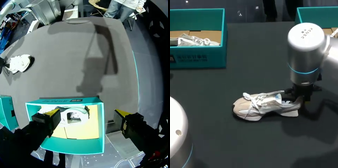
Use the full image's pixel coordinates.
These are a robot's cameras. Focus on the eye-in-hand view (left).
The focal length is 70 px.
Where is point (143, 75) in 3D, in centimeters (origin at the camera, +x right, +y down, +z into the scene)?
(125.8, -18.5, 119.1)

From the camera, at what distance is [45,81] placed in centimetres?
42.0

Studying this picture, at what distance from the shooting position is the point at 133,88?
0.39 metres

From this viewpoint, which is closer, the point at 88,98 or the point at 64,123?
the point at 64,123

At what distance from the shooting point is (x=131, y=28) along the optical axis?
1184 mm

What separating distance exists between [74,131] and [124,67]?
1.667 ft

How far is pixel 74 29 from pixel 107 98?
20.05 inches

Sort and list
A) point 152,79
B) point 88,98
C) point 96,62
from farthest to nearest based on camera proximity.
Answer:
point 152,79 > point 96,62 > point 88,98

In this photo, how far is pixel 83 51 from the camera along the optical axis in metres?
0.41

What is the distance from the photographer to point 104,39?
410mm

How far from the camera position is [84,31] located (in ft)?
1.37

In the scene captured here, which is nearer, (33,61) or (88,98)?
(88,98)

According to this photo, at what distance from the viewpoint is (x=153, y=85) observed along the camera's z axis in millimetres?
1161

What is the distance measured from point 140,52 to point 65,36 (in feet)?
5.39

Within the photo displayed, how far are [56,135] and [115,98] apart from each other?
0.47 meters

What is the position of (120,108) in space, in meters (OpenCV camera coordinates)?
(0.221, 0.149, 0.393)

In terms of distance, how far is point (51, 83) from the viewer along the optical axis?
41.7cm
